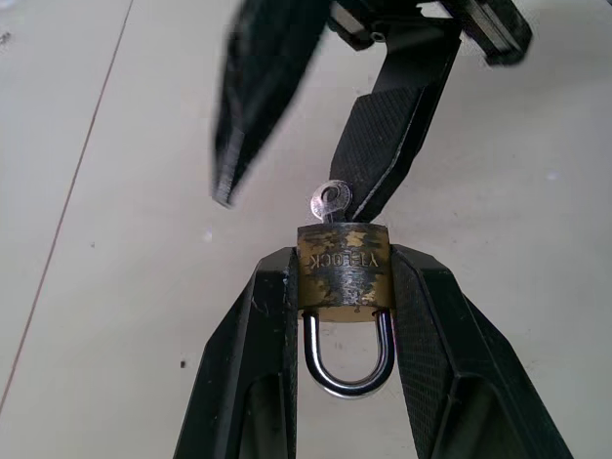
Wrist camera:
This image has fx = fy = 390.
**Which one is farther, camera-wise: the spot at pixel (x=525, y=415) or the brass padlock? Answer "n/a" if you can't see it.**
the brass padlock

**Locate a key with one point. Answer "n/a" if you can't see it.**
(x=330, y=202)

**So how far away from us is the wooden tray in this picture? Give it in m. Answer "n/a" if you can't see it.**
n/a

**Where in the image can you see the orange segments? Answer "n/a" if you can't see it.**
n/a

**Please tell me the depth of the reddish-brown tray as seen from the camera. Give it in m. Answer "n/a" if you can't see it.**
n/a

